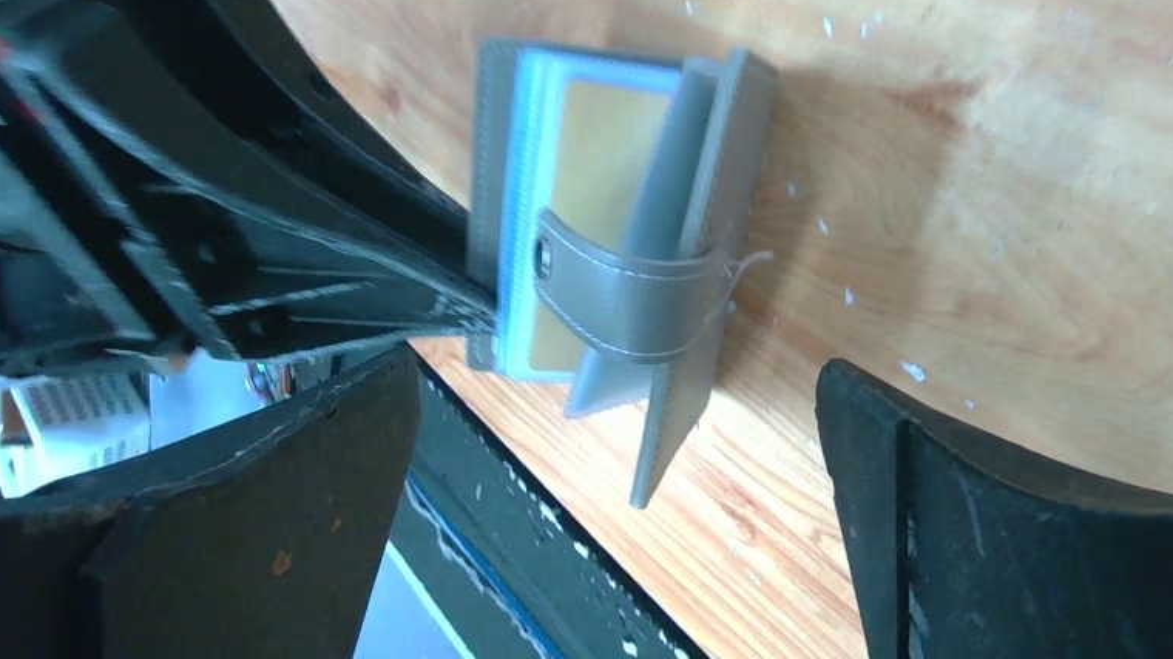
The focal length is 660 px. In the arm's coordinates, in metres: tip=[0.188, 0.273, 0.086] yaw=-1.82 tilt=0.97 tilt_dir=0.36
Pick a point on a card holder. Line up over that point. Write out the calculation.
Card holder: pixel (619, 135)
Going straight down, the gripper lands at: (776, 319)
Offset right in the picture ≈ -0.025 m
Offset up in the picture ≈ 0.053 m
Picture right, in the arm's axes = (cos(yaw), sin(yaw)) = (cos(-1.82), sin(-1.82)) = (-0.247, -0.969)
Picture up, in the arm's axes = (-sin(yaw), cos(yaw)) = (0.969, -0.247)
Move = offset right * picture right + offset up * picture up = -0.025 * (-0.247, -0.969) + 0.053 * (0.969, -0.247) = (0.058, 0.011) m
New position = tip + move = (0.188, 0.273) + (0.058, 0.011) = (0.246, 0.284) m
Distance to move = sqrt(0.058^2 + 0.011^2) = 0.059 m
Lined up before moving (within 0.02 m)? 0.059 >= 0.02, so no
